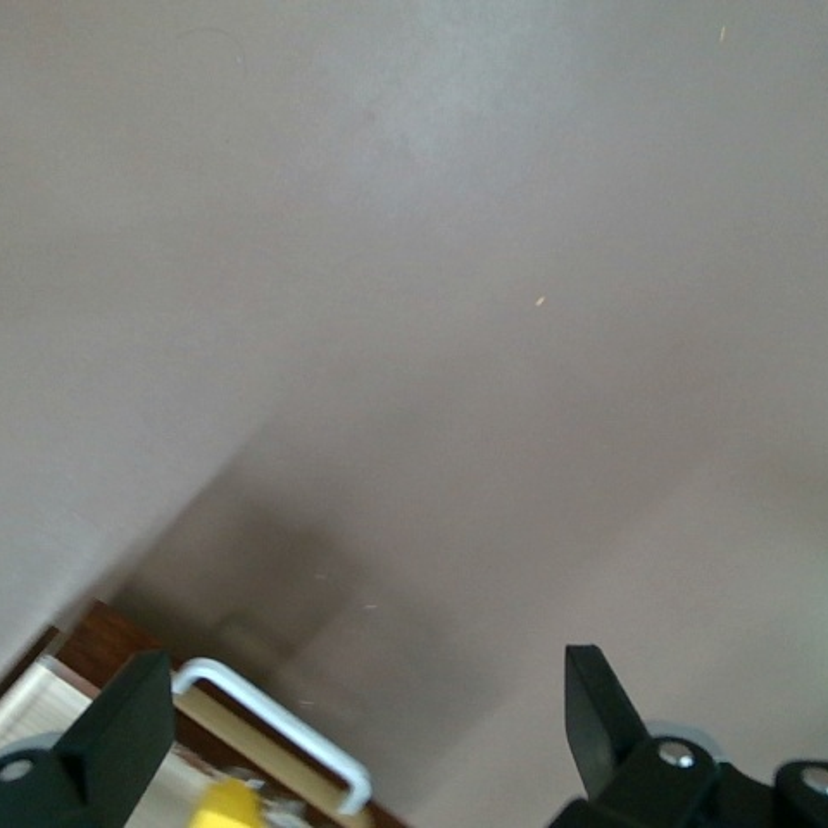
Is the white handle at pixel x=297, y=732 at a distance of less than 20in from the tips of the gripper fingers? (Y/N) Y
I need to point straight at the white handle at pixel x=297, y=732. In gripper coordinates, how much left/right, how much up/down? 2.8in left, 8.0in down
